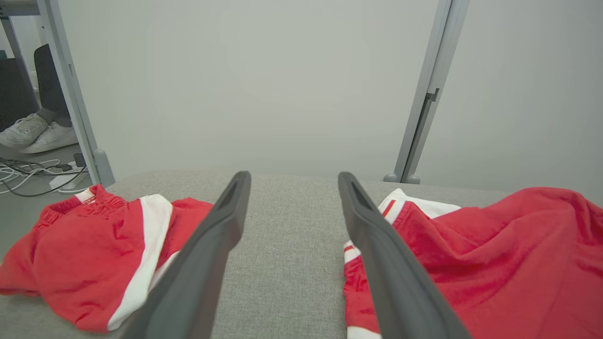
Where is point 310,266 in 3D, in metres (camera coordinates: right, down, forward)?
(0.009, 0.107, 0.235)

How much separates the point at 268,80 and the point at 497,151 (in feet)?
2.270

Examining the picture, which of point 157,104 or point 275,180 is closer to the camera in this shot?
point 275,180

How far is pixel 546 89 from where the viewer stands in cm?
57.8

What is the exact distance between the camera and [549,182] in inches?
27.06

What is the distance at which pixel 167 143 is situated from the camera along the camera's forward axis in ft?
2.349

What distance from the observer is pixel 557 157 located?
2.148ft

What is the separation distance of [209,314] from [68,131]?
171.4 centimetres

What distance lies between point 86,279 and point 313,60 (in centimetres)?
57.9

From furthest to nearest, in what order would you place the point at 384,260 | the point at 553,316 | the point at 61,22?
the point at 61,22, the point at 553,316, the point at 384,260

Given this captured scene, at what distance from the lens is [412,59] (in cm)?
57.3

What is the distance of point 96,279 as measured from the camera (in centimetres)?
18.5

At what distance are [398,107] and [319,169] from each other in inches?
11.23

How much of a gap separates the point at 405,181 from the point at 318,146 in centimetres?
30.1

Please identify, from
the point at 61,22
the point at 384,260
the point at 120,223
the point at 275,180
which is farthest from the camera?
the point at 61,22

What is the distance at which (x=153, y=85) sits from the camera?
638 millimetres

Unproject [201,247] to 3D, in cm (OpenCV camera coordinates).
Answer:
(-2.9, 2.5, 6.7)

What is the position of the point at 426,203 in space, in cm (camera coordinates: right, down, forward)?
(17.7, 5.7, 32.5)

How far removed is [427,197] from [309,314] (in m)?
0.280

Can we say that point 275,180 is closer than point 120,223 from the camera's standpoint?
No

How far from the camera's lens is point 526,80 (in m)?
0.574

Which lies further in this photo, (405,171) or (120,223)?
(405,171)

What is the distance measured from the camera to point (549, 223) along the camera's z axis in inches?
10.07
